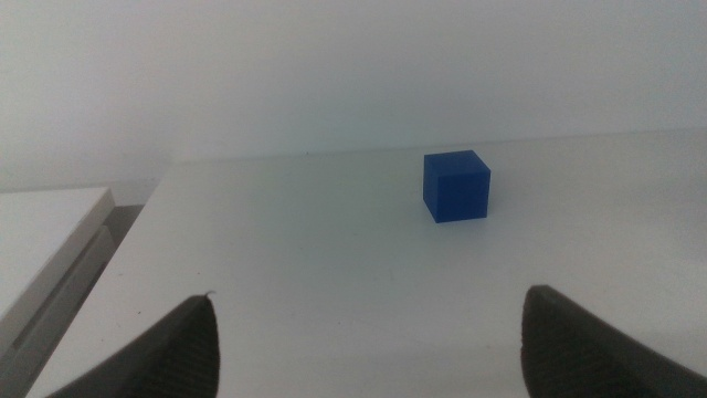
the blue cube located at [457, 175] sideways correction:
4 inches right
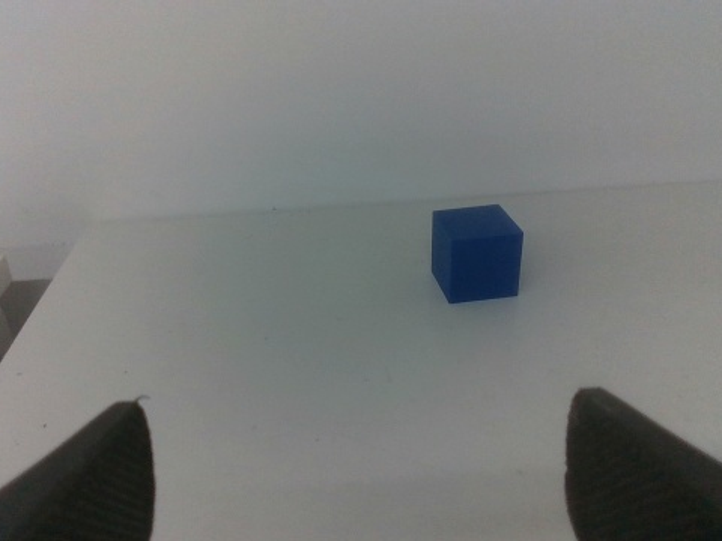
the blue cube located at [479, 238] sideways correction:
4 inches right
